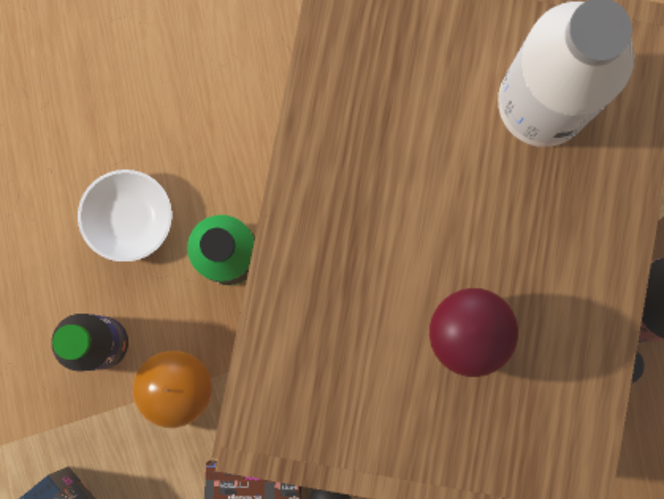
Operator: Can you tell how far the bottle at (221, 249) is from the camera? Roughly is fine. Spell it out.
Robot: One hundred fifteen centimetres.
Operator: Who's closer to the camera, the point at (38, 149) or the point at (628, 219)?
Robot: The point at (628, 219).
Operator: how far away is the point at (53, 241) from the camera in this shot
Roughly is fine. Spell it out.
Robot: One hundred twenty-seven centimetres.
